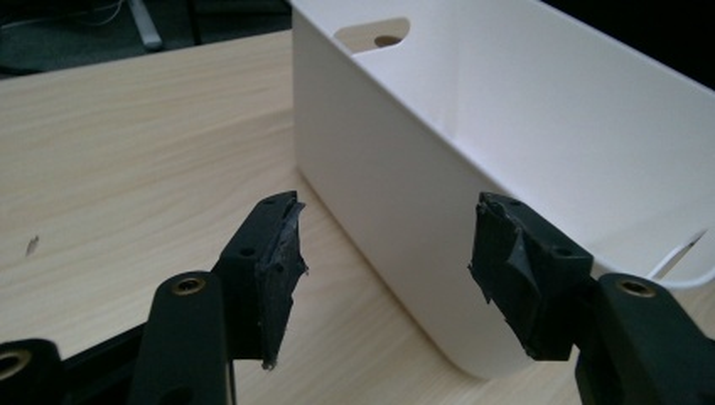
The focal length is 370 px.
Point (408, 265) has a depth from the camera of 23.3 cm.
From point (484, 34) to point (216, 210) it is 27.9 cm.
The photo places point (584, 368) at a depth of 6.9 cm.
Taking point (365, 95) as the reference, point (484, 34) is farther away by 12.2 cm.
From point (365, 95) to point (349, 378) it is 16.9 cm.
